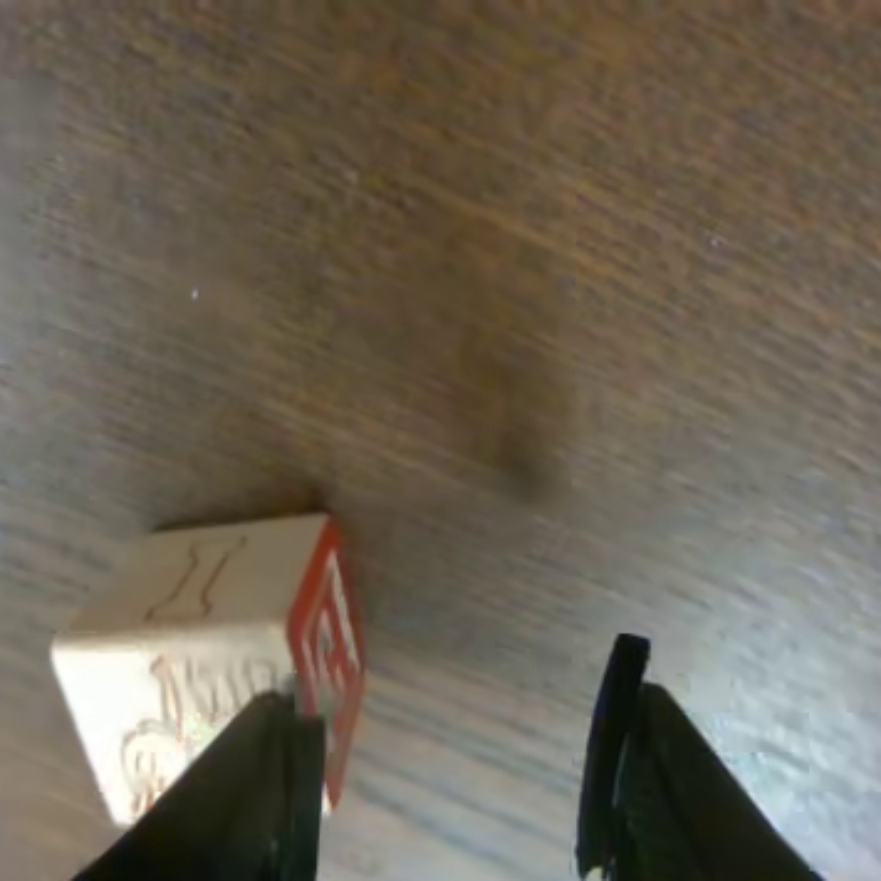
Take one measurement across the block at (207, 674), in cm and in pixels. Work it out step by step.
True size: about 4.3 cm
Opposite edges: (63, 691), (363, 657)
Size in pixels = sqrt((363 - 63)^2 + (691 - 657)^2) = 302 px
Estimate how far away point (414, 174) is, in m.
0.101
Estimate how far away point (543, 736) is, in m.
0.132
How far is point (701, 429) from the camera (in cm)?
11.0
